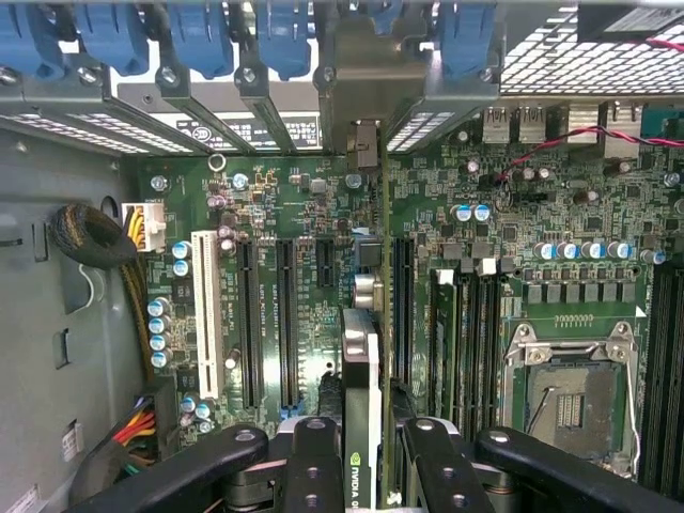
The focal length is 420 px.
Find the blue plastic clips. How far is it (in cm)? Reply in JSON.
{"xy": [204, 32], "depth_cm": 9.1}
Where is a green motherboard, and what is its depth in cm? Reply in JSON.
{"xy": [534, 236], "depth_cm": 22.5}
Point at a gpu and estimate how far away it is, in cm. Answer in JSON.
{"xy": [362, 374], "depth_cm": 13.6}
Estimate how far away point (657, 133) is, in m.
0.216
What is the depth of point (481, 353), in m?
0.230
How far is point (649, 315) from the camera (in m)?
0.232
